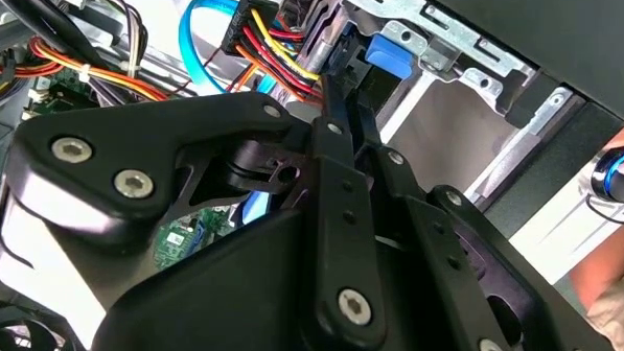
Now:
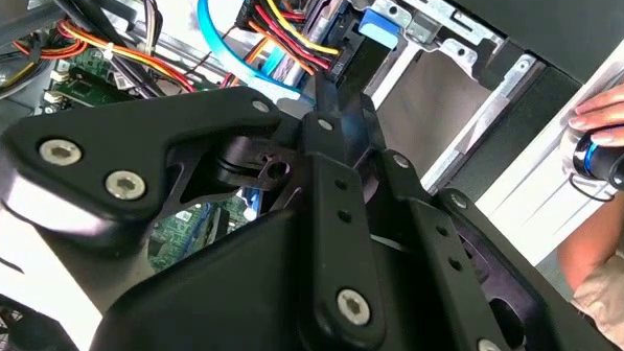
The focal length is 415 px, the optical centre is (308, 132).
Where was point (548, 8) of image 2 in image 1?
[591, 36]
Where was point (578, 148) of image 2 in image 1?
[597, 169]
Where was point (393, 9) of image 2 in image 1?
[406, 35]
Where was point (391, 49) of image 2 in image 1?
[402, 79]
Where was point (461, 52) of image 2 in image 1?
[484, 83]
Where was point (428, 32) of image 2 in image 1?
[445, 59]
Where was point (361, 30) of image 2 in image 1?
[367, 58]
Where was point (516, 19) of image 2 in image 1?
[553, 48]
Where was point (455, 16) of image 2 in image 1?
[479, 44]
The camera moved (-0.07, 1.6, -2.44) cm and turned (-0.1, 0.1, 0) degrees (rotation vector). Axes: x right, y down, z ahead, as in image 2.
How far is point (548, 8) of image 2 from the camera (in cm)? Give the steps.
Same point in image 1: (591, 36)
Lens distortion: small
With the camera's turn undone = (591, 36) rotated by (0.1, -0.1, 0) degrees = (590, 35)
Parallax in x = 590 - 548 = 42 px
Pixels from centre = 590 - 308 = 282 px
Depth = (focal length * move right - pixels from centre * move ahead) / parallax = (415 * (-0.07) - 282 * (-2.44)) / 42 = (-29.05 - (-688.08)) / 42 = 659.03 / 42 = 15.7 cm
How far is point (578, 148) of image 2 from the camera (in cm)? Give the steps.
Same point in image 1: (597, 169)
Lens distortion: small
With the camera's turn undone = (597, 169) rotated by (0.1, -0.1, 0) degrees = (596, 168)
Parallax in y = 168 - 148 = 20 px
Pixels from centre = 168 - 132 = 36 px
Depth = (focal length * move down - pixels from centre * move ahead) / parallax = (415 * 1.6 - 36 * (-2.44)) / 20 = (664 - (-87.84)) / 20 = 751.84 / 20 = 37.6 cm
